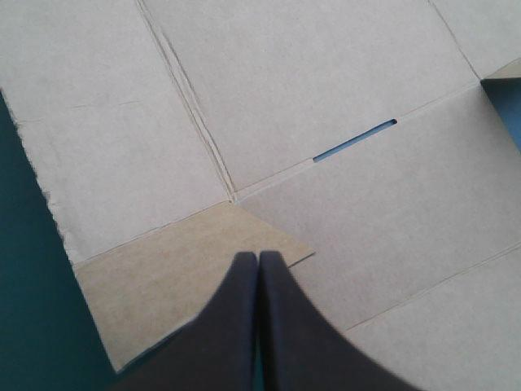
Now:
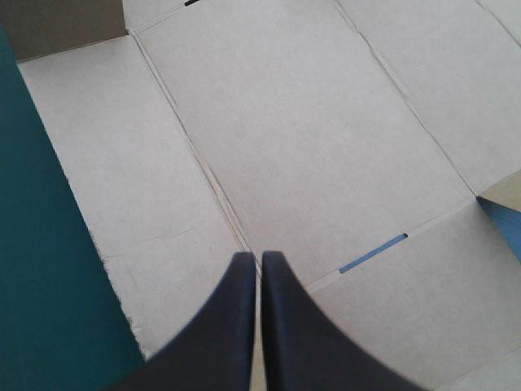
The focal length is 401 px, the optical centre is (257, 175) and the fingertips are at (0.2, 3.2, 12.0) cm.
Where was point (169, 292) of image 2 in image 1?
[101, 169]
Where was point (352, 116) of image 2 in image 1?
out of view
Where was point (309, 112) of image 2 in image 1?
out of view
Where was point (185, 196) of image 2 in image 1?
[130, 62]
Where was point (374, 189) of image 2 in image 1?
[361, 67]
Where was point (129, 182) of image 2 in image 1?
[58, 36]
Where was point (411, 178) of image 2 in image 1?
[407, 57]
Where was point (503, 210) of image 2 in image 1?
[511, 97]
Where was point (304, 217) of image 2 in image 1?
[275, 97]
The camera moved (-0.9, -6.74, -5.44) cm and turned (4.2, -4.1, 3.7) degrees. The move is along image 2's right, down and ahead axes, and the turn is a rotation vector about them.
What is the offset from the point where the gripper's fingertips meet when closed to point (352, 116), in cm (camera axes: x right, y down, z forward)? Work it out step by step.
In image 1: out of view, so can't triangulate
Depth by eye ≈ 33.2 cm
Right of the camera = (x - centre x) × depth / focal length = (352 - 257) × 33.2 / 401 = 7.9 cm
Down from the camera = (y - centre y) × depth / focal length = (116 - 175) × 33.2 / 401 = -4.9 cm
From the fingertips = (right, down, depth) - fingertips = (7.9, -4.9, 33.2) - (0.2, 3.2, 12.0) = (7.7, -8.1, 21.2) cm
Between the fingers? no
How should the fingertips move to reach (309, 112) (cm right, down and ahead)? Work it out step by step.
In image 1: out of view, so can't triangulate
Depth by eye ≈ 33.8 cm
Right of the camera = (x - centre x) × depth / focal length = (309 - 257) × 33.8 / 401 = 4.4 cm
Down from the camera = (y - centre y) × depth / focal length = (112 - 175) × 33.8 / 401 = -5.3 cm
From the fingertips = (right, down, depth) - fingertips = (4.4, -5.3, 33.8) - (0.2, 3.2, 12.0) = (4.2, -8.5, 21.8) cm
Between the fingers? no
